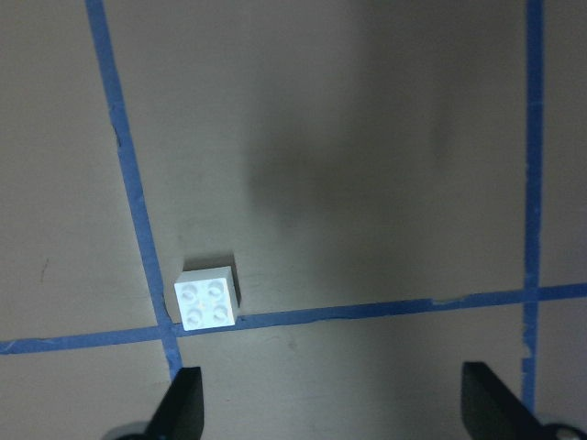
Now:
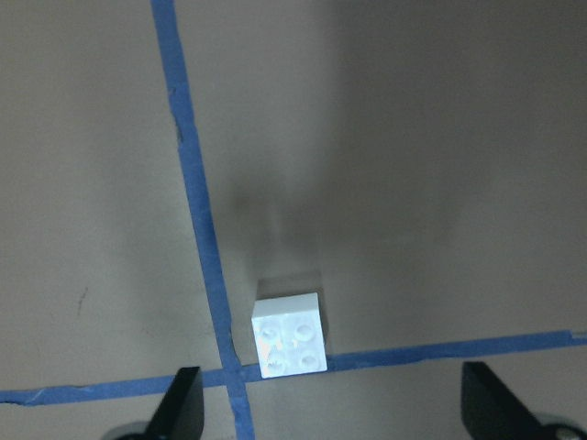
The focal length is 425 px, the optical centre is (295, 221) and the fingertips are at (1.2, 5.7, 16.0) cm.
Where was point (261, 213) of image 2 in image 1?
[185, 203]
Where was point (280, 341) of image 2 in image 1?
[196, 301]
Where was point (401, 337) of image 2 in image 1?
[298, 302]
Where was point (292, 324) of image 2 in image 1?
[205, 288]
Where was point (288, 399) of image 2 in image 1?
[212, 351]
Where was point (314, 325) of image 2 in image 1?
[222, 289]
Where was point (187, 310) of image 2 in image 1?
[128, 278]
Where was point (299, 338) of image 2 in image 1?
[211, 299]
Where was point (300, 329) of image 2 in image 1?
[212, 292]
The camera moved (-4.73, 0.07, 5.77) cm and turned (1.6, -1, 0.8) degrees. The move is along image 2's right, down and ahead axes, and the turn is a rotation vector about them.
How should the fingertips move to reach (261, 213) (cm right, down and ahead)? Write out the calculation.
In image 1: (185, 203)
Lens distortion: small
With the camera's turn undone = (185, 203) rotated by (-1.6, 1, -0.8) degrees = (193, 216)
Shift in x = 193 − 261 = -68 px
Pixels from centre = 193 − 295 = -102 px
Depth = (focal length × move right − pixels from centre × move ahead) / shift = (425 × (-4.73) − (-102) × 5.77) / (-68) = (-2010.25 − (-588.54)) / (-68) = -1421.71 / (-68) = 20.9 cm
Right of the camera = (x − centre x) × depth / focal length = (261 − 295) × 20.9 / 425 = -1.7 cm
Down from the camera = (y − centre y) × depth / focal length = (213 − 221) × 20.9 / 425 = -0.4 cm
From the fingertips = (right, down, depth) − fingertips = (-1.7, -0.4, 20.9) − (1.2, 5.7, 16.0) = (-2.9, -6.1, 4.9) cm
Between the fingers? no
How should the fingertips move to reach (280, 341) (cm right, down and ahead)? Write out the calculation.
In image 1: (196, 301)
Lens distortion: small
With the camera's turn undone = (196, 301) rotated by (-1.6, 1, -0.8) degrees = (204, 314)
Shift in x = 204 − 280 = -76 px
Pixels from centre = 204 − 295 = -91 px
Depth = (focal length × move right − pixels from centre × move ahead) / shift = (425 × (-4.73) − (-91) × 5.77) / (-76) = (-2010.25 − (-525.07)) / (-76) = -1485.18 / (-76) = 19.5 cm
Right of the camera = (x − centre x) × depth / focal length = (280 − 295) × 19.5 / 425 = -0.7 cm
Down from the camera = (y − centre y) × depth / focal length = (341 − 221) × 19.5 / 425 = 5.5 cm
From the fingertips = (right, down, depth) − fingertips = (-0.7, 5.5, 19.5) − (1.2, 5.7, 16.0) = (-1.9, -0.2, 3.5) cm
Between the fingers? no
